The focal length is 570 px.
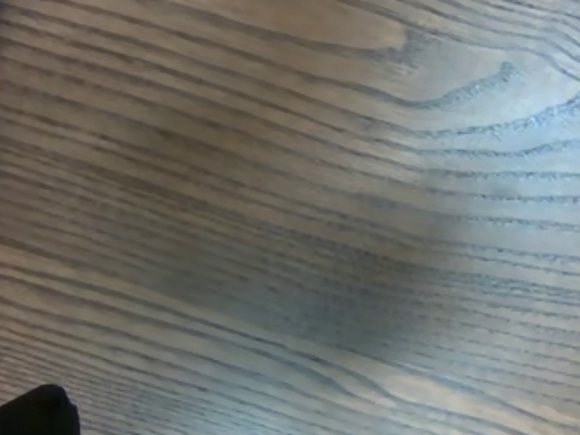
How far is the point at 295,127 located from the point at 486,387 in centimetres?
12.4

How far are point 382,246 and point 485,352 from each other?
0.058m

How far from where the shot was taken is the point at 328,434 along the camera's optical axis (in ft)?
0.742

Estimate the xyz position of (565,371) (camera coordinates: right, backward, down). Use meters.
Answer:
(0.107, -0.207, 0.060)

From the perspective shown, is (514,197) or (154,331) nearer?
(514,197)

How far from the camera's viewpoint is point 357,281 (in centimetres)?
21.3

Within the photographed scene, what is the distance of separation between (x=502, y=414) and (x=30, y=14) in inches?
9.08

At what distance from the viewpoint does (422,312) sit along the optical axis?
0.695ft

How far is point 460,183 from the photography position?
0.201 m

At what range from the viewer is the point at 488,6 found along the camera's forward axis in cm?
19.0

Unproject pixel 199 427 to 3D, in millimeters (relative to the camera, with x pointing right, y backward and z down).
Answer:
(-35, -234, 84)

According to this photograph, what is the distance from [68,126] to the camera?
0.722 feet

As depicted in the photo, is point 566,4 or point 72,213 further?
point 72,213

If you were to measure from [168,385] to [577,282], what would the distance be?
16.4 centimetres

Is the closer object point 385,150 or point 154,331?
point 385,150

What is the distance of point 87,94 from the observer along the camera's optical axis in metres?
0.217

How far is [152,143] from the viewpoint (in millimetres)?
216

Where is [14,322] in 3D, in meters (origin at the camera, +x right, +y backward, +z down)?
(-0.105, -0.237, 0.041)

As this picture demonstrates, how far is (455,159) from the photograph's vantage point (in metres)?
0.200

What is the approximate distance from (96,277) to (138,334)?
0.027 metres

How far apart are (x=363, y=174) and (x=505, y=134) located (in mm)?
54
